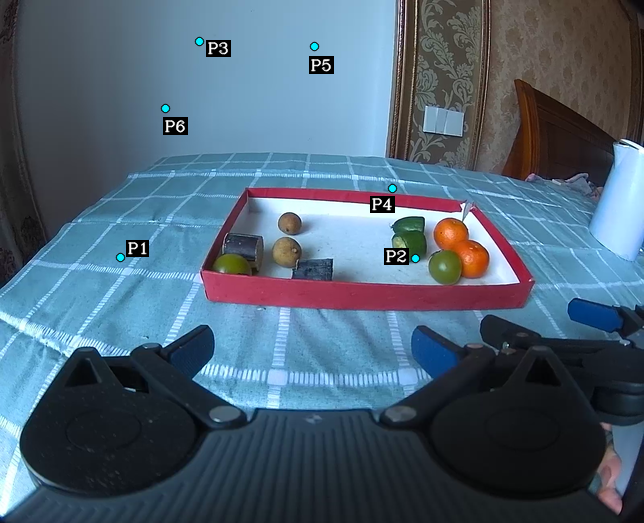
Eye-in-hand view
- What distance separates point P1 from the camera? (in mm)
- 301 millimetres or so.
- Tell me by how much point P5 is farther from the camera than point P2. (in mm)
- 427 millimetres, approximately.
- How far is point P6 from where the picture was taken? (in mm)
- Around 729 millimetres.
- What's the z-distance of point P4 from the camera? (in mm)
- 519 millimetres from the camera.
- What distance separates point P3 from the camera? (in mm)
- Looks like 653 millimetres.
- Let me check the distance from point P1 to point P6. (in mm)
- Roughly 643 millimetres in a straight line.
